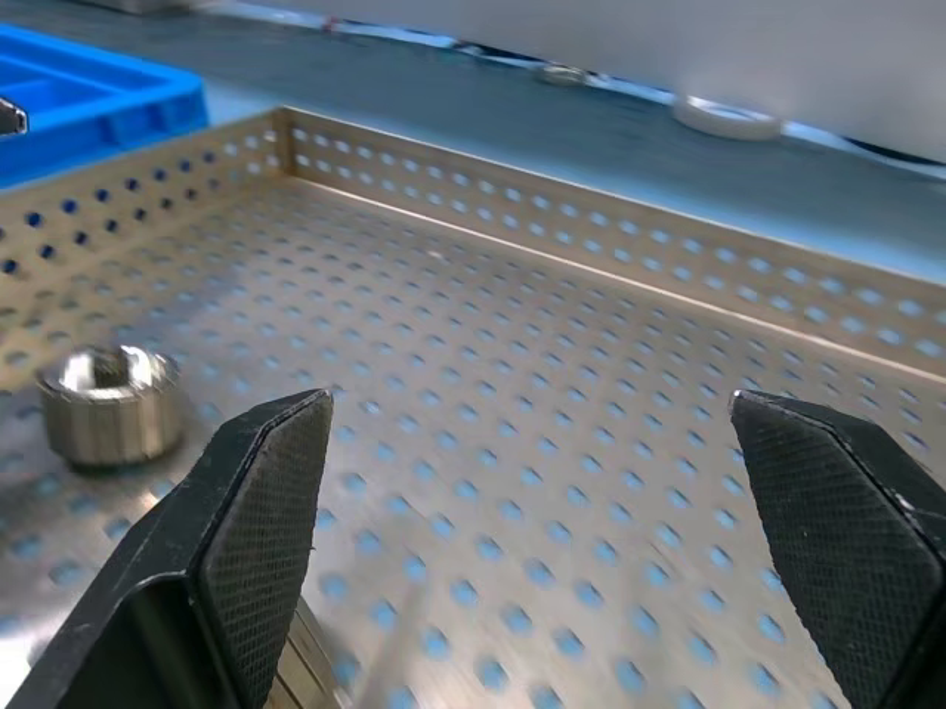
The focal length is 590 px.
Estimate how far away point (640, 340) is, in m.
0.247
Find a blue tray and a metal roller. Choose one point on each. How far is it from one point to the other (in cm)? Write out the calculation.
Blue tray: pixel (96, 104), depth ≈ 24.3 cm
Metal roller: pixel (110, 398), depth ≈ 15.4 cm
Offset in the image plane ≈ 13.2 cm
Depth offset = 24.3 - 15.4 = 8.9 cm
Distance = √(offset in the image plane² + depth offset²) = √(13.2² + 8.9²) = 15.9 cm
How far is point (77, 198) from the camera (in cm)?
23.4
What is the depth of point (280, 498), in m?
0.077
